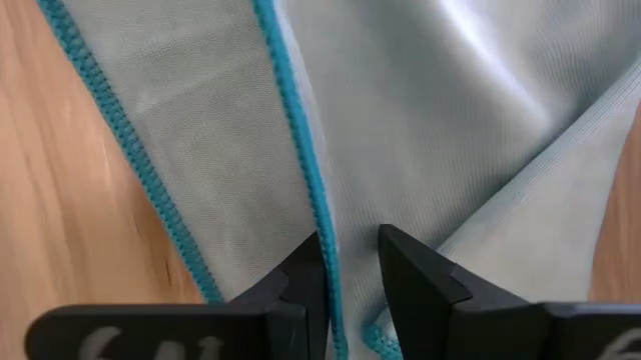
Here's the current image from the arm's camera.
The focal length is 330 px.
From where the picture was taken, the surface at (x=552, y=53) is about 11.0 cm away.
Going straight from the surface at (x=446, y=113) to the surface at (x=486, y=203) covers 3.5 cm.
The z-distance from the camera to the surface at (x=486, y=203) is 11.3 cm.
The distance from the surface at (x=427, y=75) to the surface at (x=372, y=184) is 3.9 cm.
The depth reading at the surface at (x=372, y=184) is 10.6 cm.
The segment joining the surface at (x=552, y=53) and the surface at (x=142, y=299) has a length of 15.8 cm.
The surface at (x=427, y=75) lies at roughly 10.4 cm from the camera.
